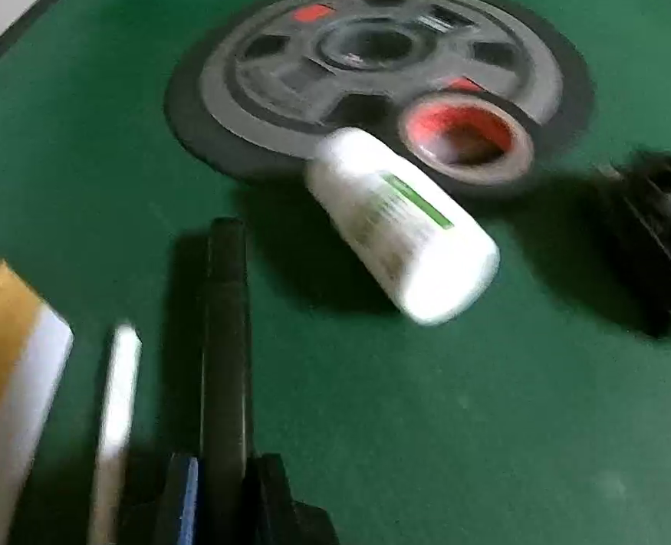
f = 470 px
Using depth, how far is the spot at (245, 147) from the spot at (183, 7)?
Answer: 21.3 cm
Quick one: the spot at (578, 153) nearer the lens than the spot at (90, 107)? Answer yes or no.
Answer: Yes
Distance from camera to the spot at (183, 7): does it exceed 71 cm? Answer yes or no.
Answer: No
closer to camera: the spot at (529, 152) or the spot at (245, 147)?
Answer: The spot at (529, 152)
I'd like the distance from the camera to the spot at (531, 173).
Answer: 15.6 cm
How far does the camera sit from the spot at (45, 530)?
Answer: 11.5 cm
